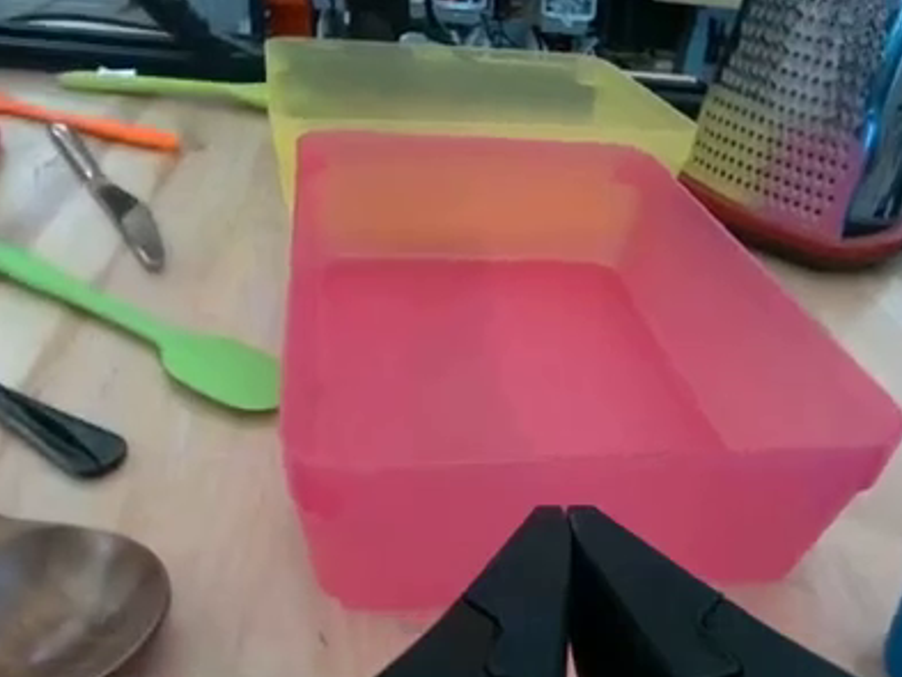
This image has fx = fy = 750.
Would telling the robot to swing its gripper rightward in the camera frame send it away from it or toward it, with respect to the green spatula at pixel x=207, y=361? Away from it
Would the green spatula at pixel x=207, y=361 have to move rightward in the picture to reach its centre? Yes
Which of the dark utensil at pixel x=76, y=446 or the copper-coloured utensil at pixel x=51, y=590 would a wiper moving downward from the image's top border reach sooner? The dark utensil
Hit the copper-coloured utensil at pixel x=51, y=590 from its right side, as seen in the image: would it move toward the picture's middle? No
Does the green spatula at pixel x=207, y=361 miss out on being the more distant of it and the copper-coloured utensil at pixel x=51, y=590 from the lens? No
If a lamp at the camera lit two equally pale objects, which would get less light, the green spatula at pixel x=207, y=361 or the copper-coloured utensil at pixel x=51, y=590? The green spatula
